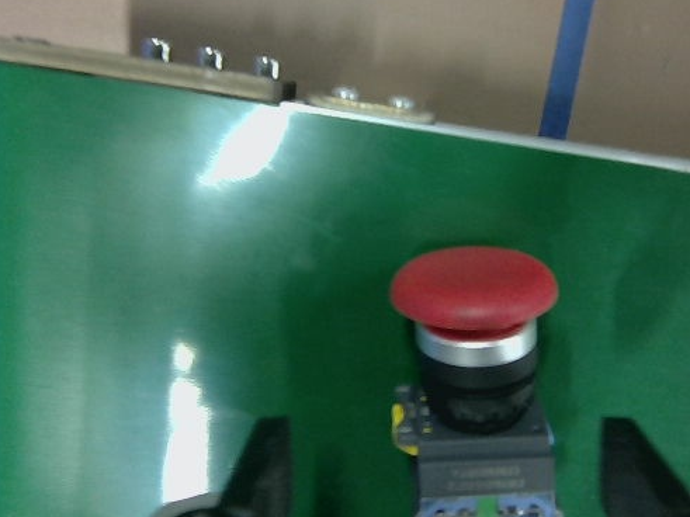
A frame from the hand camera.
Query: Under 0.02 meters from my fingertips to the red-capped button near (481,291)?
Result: No.
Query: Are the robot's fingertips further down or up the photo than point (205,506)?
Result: Up.
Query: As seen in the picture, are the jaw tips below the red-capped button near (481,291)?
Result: Yes.
